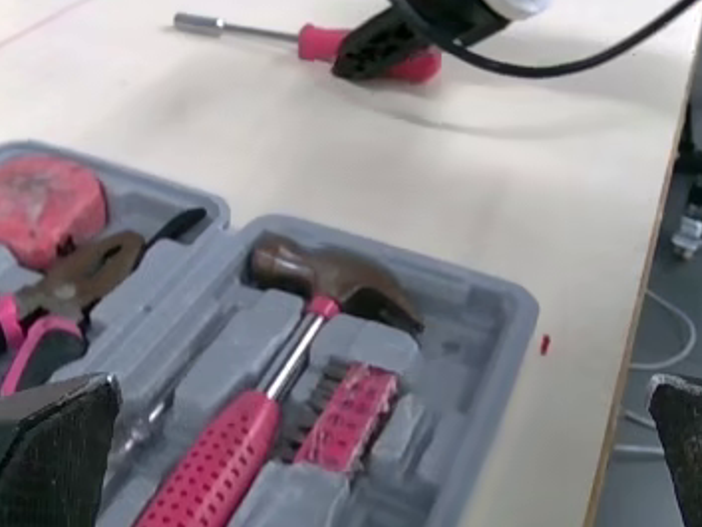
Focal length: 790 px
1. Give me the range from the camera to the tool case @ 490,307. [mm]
Approx. 302 mm.
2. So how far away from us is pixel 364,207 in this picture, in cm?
Approx. 36.5 cm.
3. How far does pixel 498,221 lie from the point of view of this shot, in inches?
Approx. 14.5 in.
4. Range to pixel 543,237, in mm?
Approx. 361 mm.
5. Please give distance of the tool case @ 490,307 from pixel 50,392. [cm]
Approx. 23.5 cm.
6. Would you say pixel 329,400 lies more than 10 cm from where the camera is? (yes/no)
Yes.
